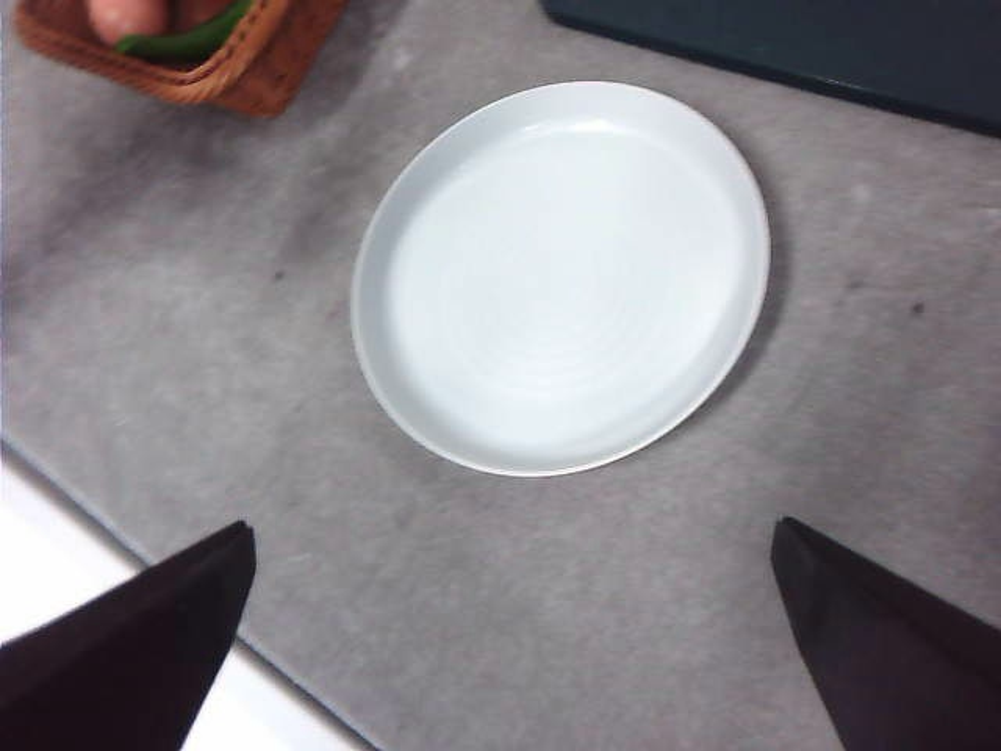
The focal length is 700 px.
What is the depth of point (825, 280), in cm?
28.9
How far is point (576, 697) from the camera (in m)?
0.27
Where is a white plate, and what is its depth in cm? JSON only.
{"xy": [560, 273], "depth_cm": 32.4}
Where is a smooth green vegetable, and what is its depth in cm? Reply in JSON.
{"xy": [193, 46], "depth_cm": 38.5}
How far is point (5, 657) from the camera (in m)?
0.08
